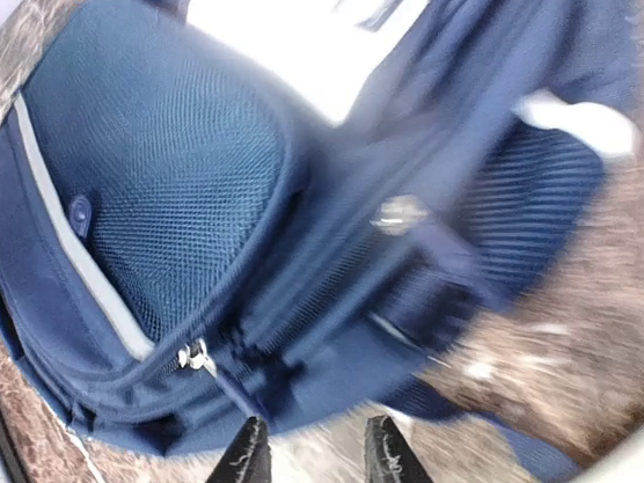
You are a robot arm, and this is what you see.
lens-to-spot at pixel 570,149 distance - 12.8 centimetres
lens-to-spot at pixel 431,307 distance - 14.3 centimetres
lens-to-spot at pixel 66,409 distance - 16.4 centimetres
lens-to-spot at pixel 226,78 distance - 13.8 centimetres
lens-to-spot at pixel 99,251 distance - 15.2 centimetres
